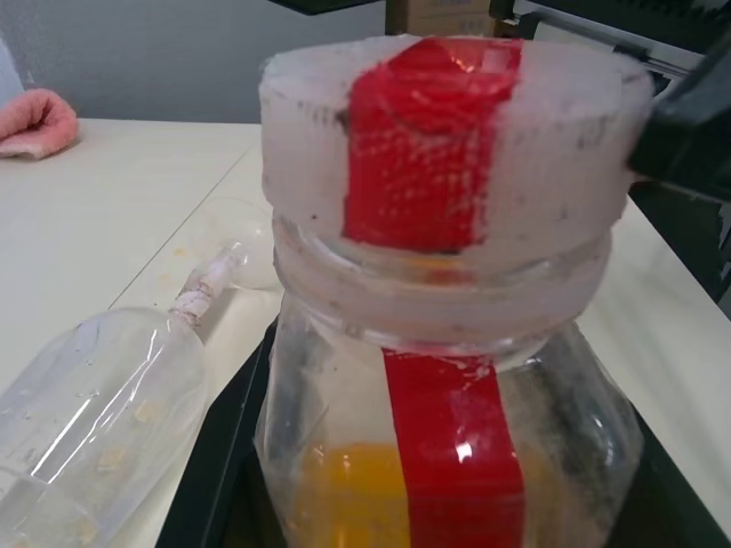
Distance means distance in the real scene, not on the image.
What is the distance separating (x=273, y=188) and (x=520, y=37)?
0.265ft

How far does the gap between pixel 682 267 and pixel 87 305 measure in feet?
1.488

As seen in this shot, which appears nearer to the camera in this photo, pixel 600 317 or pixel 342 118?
pixel 342 118

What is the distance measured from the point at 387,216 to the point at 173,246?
0.368 m

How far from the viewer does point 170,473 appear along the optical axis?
0.682ft

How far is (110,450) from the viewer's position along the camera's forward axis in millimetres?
211

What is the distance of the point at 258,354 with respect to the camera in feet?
0.242

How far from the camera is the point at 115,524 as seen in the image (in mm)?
191

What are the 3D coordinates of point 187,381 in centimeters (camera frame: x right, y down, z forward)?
(-9.6, 5.7, 23.6)

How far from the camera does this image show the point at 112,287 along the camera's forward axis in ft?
1.114

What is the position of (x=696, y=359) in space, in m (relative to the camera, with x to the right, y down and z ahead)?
(0.201, 0.052, 0.272)

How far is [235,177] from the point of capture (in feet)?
1.650

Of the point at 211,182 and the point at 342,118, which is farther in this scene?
the point at 211,182

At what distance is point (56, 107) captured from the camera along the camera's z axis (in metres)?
0.606

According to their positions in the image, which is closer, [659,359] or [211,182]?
[659,359]

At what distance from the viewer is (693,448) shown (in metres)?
0.226

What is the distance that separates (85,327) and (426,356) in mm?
235

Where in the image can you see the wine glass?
(96,407)
